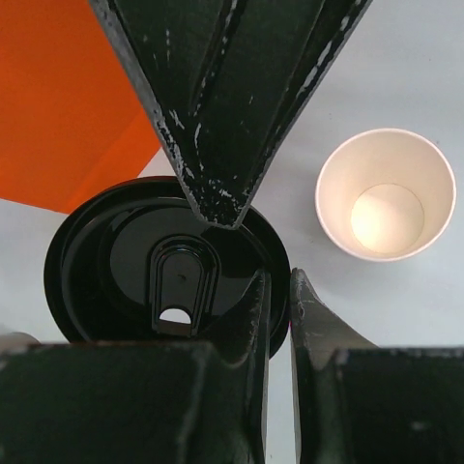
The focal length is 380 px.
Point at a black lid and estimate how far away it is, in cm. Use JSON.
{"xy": [132, 256], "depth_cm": 15.0}
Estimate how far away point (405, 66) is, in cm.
34.2
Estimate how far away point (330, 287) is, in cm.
32.9
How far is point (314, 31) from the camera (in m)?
0.087
